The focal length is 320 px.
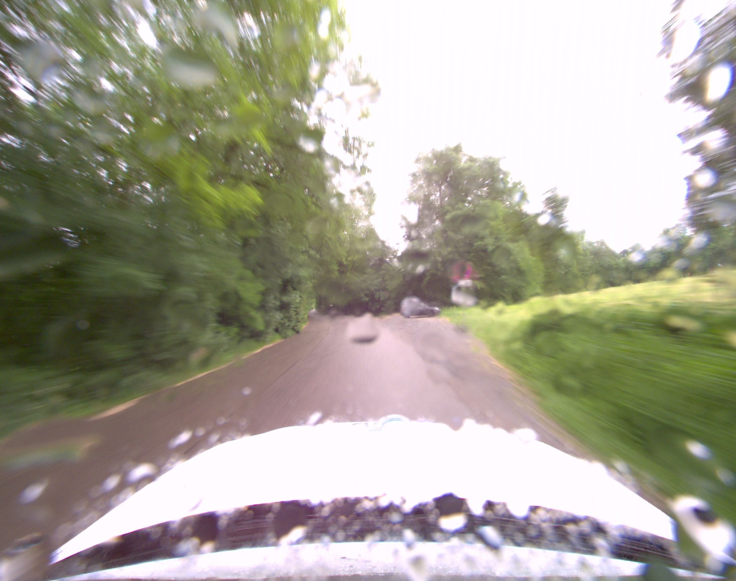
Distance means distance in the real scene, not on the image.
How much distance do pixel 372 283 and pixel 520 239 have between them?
32994mm

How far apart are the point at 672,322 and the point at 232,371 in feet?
33.8

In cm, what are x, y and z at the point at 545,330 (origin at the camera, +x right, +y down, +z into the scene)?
(489, 110, 879)

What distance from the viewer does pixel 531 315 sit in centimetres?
966

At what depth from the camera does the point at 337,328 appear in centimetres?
2221

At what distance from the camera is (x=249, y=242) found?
746 inches

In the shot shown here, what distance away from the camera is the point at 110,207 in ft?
19.8

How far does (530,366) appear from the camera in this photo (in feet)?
23.2

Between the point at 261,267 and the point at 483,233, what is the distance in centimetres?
2689

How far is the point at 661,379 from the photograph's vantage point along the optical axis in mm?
3572

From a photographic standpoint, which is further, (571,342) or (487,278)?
(487,278)

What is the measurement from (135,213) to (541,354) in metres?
9.09

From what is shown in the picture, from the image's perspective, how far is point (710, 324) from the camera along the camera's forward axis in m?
6.09

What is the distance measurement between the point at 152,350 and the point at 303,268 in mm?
14230

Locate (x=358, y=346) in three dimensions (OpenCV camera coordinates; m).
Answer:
(-0.32, 1.96, 11.29)

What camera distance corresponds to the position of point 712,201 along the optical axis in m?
7.10

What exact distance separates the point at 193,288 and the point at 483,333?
433 inches

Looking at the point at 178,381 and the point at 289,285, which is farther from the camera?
the point at 289,285

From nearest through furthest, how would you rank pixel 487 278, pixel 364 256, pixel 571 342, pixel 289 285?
1. pixel 571 342
2. pixel 289 285
3. pixel 487 278
4. pixel 364 256

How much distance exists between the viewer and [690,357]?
4238 millimetres

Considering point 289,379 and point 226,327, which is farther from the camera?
point 226,327

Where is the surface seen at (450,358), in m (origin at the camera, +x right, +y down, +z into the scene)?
(2.15, 1.76, 8.39)

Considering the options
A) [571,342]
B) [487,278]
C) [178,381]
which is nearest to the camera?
[571,342]
